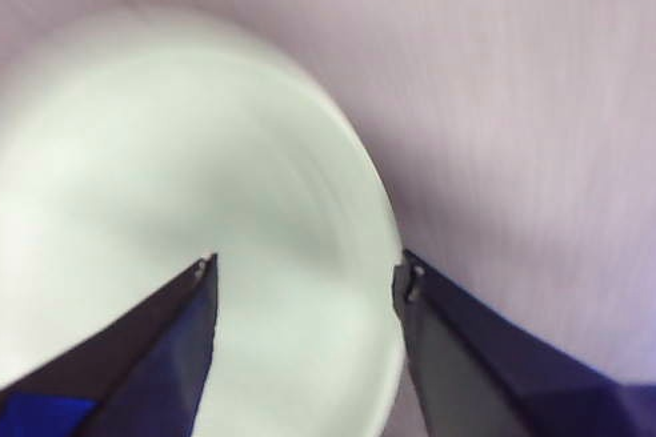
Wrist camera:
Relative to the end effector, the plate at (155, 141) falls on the left.
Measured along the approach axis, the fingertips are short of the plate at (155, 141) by 139 mm.
